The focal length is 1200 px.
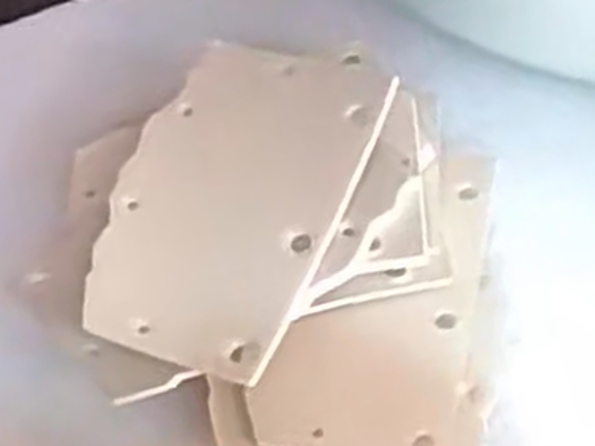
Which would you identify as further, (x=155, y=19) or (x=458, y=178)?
(x=155, y=19)

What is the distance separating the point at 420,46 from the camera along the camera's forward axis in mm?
321

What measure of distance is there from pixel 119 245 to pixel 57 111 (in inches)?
2.29

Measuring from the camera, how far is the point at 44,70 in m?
0.332

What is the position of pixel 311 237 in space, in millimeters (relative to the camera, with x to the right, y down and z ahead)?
(3, 3, 272)

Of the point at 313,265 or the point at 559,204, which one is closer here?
the point at 313,265

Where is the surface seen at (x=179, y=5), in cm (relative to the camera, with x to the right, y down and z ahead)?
(-3.4, -6.3, 34.5)

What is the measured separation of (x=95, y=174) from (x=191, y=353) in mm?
61

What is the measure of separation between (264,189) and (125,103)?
5.5 cm

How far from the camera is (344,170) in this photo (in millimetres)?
279

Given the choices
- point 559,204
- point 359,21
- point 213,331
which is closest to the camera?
point 213,331

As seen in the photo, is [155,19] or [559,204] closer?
[559,204]

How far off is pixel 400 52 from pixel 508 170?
0.156ft

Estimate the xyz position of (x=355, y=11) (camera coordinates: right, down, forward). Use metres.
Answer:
(0.016, -0.059, 0.334)

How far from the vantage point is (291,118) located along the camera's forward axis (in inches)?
11.44

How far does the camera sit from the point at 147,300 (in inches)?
10.56

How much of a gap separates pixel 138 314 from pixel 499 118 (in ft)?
0.353

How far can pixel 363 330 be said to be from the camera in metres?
0.278

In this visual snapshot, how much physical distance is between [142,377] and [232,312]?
2.4cm

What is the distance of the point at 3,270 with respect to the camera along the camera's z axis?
29.1cm

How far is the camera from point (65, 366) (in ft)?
0.897

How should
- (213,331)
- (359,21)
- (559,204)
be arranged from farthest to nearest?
1. (359,21)
2. (559,204)
3. (213,331)

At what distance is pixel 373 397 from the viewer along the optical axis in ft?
0.881
